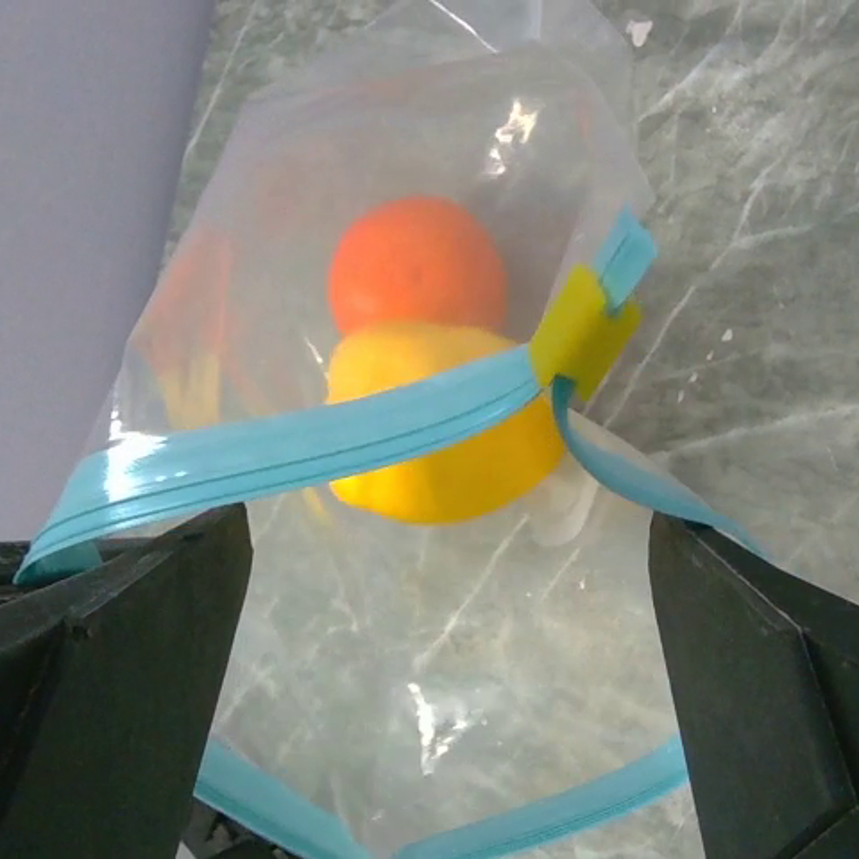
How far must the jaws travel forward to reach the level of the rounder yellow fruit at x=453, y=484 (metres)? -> Around 0.084 m.
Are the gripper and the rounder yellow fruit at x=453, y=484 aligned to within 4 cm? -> No.
